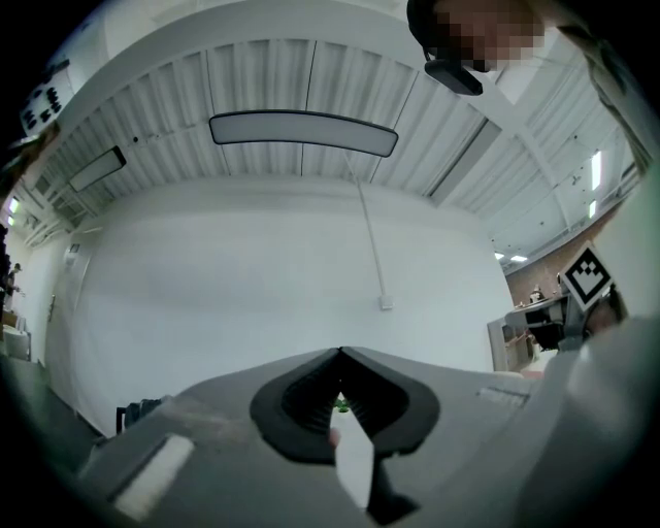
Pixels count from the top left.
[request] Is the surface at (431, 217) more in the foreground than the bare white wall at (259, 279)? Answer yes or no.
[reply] no
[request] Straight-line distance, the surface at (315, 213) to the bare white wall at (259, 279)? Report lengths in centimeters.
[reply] 65.5 cm
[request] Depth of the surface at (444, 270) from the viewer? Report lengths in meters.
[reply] 1.212 m
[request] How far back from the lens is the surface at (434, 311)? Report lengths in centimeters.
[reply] 101.8 cm
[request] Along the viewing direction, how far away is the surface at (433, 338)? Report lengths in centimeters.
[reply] 92.8 cm
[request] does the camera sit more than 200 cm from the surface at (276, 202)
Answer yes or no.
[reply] no
